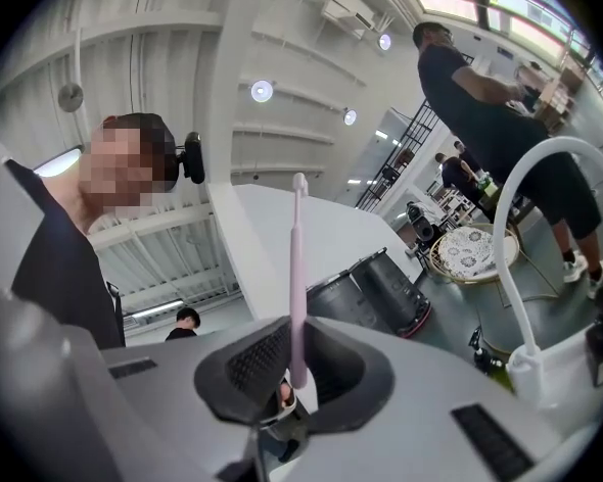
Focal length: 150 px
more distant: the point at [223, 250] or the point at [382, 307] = point at [223, 250]
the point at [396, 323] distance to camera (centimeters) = 145
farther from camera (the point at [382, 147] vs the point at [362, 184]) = point at [362, 184]
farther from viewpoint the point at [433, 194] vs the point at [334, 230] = point at [433, 194]
